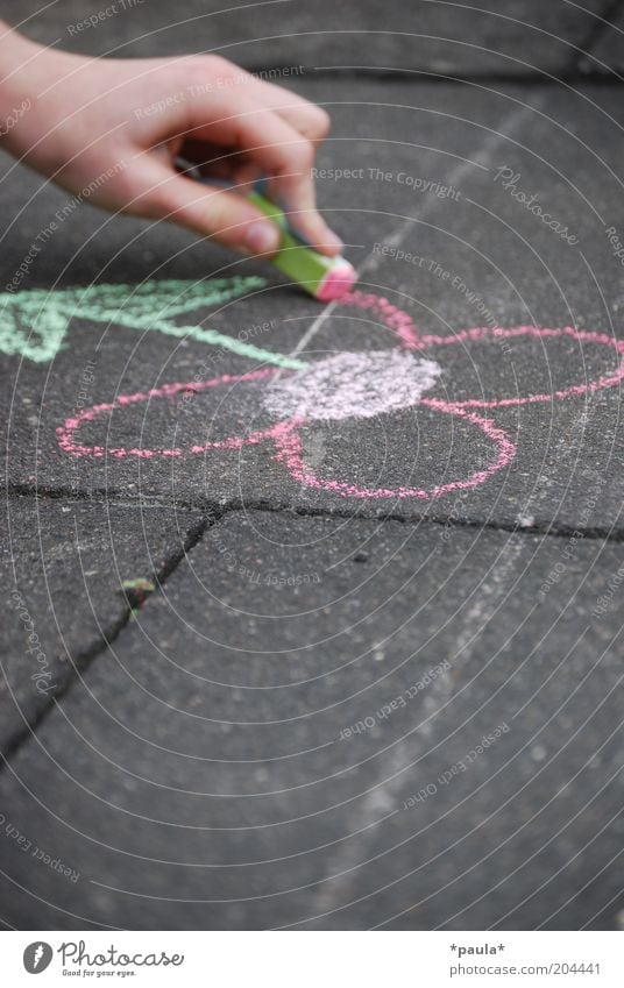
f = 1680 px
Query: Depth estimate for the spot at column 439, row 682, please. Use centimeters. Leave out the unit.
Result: 54.2
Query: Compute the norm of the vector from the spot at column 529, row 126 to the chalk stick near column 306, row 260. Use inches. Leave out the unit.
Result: 9.1
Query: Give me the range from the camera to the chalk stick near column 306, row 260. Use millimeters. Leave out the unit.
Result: 744
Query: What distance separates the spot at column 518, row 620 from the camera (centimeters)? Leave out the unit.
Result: 56.0
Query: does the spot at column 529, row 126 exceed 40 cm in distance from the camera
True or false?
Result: True
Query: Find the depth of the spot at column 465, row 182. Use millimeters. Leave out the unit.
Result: 854
